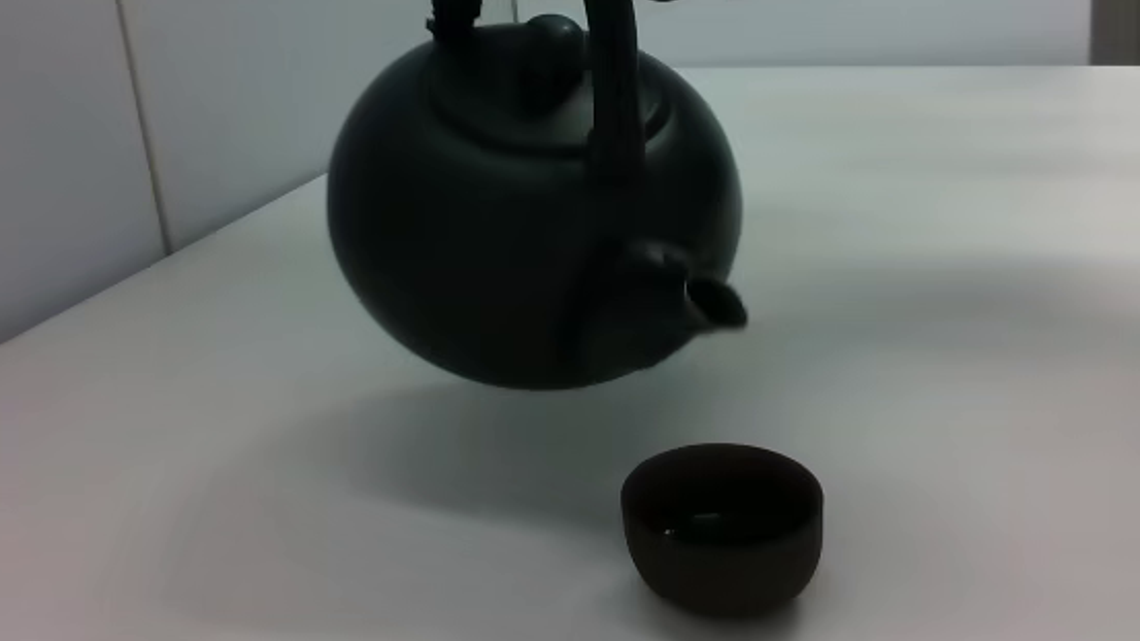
[request] Is the width of the small cup over 24 mm?
[reply] yes
[request] Toward which side of the frame must the small cup be moved to get to the teapot? Say left or right.
[reply] left
[request] To get to the teapot, what vertical direction in the photo does the small cup need to move in?
[reply] up
